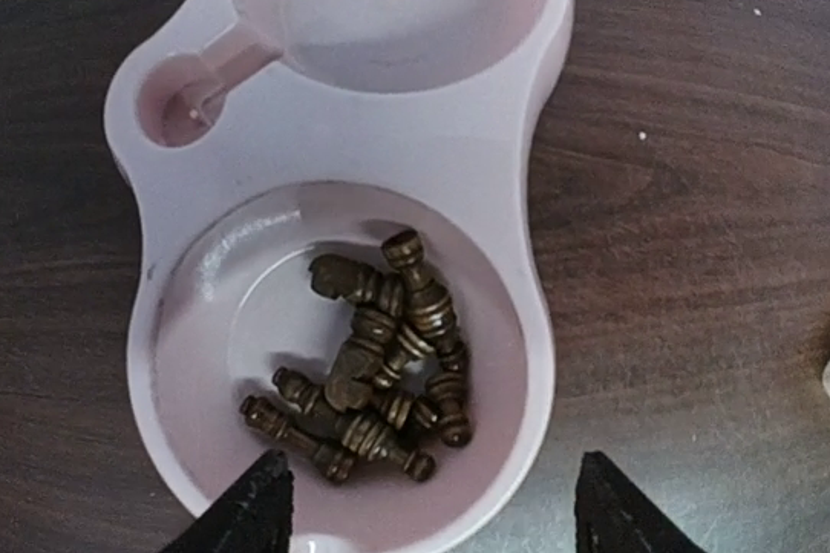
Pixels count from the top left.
Q1. Which way and how far, horizontally and vertically, to line the fingers up with the pink double bowl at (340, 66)? Tell me briefly.
A1. Shift it 3.9 cm to the left and 5.7 cm up.

